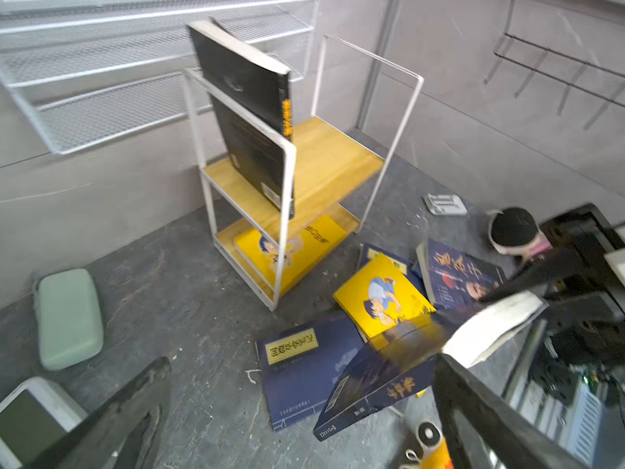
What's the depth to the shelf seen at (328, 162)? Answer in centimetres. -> 49.7
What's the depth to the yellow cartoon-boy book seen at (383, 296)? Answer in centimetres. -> 53.4
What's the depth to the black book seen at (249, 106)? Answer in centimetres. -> 27.4
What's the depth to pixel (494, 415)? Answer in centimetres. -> 7.0
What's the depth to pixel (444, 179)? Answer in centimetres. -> 90.3
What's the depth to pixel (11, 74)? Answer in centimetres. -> 24.5
